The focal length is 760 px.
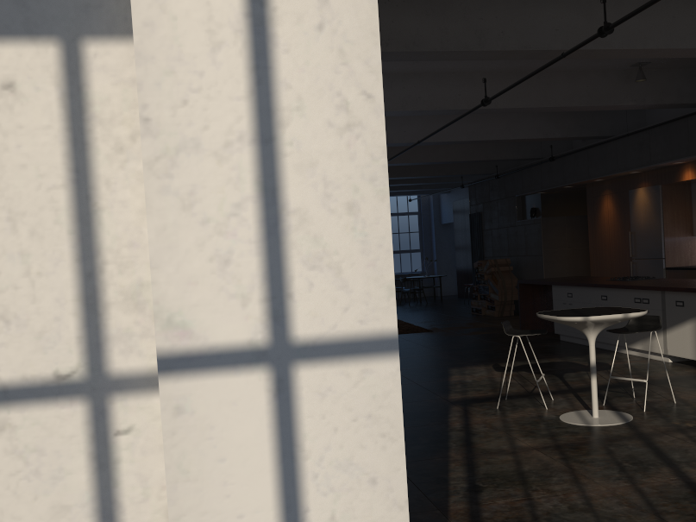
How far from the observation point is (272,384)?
127cm

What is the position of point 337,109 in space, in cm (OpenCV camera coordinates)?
(-2, -25, 129)

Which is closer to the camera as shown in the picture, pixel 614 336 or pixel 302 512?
pixel 302 512

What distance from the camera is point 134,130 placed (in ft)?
4.47

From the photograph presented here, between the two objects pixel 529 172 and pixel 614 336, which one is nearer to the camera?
pixel 614 336

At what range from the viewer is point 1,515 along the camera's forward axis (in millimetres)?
1314

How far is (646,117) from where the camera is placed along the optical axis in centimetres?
1413

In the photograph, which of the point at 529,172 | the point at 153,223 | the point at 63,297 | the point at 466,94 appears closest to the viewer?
the point at 153,223

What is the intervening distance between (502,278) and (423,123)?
5.16 m

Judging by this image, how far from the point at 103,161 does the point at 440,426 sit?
5793 millimetres

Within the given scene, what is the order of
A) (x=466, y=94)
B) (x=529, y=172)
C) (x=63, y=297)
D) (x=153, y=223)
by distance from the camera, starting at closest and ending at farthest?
(x=153, y=223)
(x=63, y=297)
(x=466, y=94)
(x=529, y=172)

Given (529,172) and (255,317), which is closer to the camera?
(255,317)

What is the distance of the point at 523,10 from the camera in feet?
24.7

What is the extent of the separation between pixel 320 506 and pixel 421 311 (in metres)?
18.9

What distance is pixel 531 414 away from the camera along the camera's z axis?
23.0 ft

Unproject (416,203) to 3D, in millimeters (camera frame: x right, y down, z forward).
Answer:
(2404, -2034, 27005)

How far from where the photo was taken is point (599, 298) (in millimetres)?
10882

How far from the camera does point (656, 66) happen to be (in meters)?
10.9

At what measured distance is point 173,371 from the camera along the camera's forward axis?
1238mm

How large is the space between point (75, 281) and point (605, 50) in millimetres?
7390

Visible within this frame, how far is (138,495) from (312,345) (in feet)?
1.40

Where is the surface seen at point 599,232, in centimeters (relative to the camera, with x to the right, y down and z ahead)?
(492, -55, 1490)

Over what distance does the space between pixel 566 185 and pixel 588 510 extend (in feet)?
37.8
